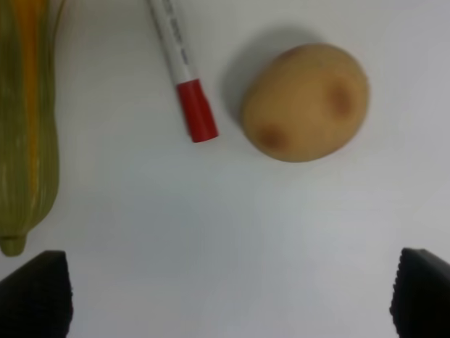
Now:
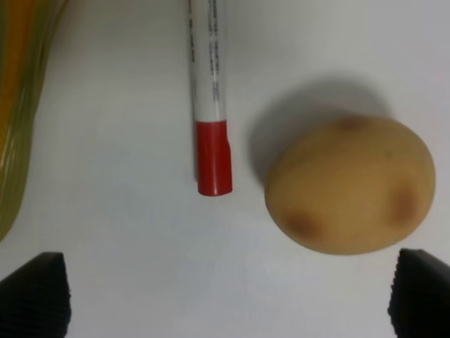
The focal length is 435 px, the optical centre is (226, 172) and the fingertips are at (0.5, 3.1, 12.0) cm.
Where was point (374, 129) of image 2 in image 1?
[306, 51]
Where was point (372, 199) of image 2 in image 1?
[316, 101]
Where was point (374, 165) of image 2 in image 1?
[311, 75]
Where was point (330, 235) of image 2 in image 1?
[295, 141]
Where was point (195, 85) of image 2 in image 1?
[168, 56]
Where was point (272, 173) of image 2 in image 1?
[242, 107]
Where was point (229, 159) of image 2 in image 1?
[209, 110]
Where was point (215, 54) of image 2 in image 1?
[176, 28]
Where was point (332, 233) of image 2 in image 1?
[296, 138]
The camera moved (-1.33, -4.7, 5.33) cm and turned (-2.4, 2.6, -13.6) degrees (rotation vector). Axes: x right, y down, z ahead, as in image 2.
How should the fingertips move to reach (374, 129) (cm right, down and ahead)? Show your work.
In image 1: (306, 51)
Lens distortion: small
Corrected for the turn = (306, 51) rotated by (2.4, -2.6, 13.6) degrees = (315, 53)
Parallax in y = 53 - 129 = -76 px
Pixels from centre = 53 - 172 = -119 px
Depth = (focal length * move down - pixels from centre * move ahead) / parallax = (435 * (-4.7) - (-119) * 5.33) / (-76) = (-2044.5 - (-634.27)) / (-76) = -1410.23 / (-76) = 18.6 cm
Right of the camera = (x - centre x) * depth / focal length = (374 - 226) * 18.6 / 435 = 6.3 cm
Down from the camera = (y - centre y) * depth / focal length = (129 - 172) * 18.6 / 435 = -1.8 cm
From the fingertips = (right, down, depth) - fingertips = (6.3, -1.8, 18.6) - (0.5, 3.1, 12.0) = (5.8, -4.9, 6.6) cm
Between the fingers? no
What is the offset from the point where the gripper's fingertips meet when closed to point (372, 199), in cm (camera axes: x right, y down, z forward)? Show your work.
In image 1: (316, 101)
Lens distortion: small
Corrected for the turn = (316, 101) rotated by (2.4, -2.6, 13.6) degrees = (313, 104)
Parallax in y = 104 - 199 = -95 px
Pixels from centre = 104 - 172 = -68 px
Depth = (focal length * move down - pixels from centre * move ahead) / parallax = (435 * (-4.7) - (-68) * 5.33) / (-95) = (-2044.5 - (-362.44)) / (-95) = -1682.06 / (-95) = 17.7 cm
Right of the camera = (x - centre x) * depth / focal length = (372 - 226) * 17.7 / 435 = 5.9 cm
Down from the camera = (y - centre y) * depth / focal length = (199 - 172) * 17.7 / 435 = 1.1 cm
From the fingertips = (right, down, depth) - fingertips = (5.9, 1.1, 17.7) - (0.5, 3.1, 12.0) = (5.4, -2.0, 5.7) cm
Between the fingers? no
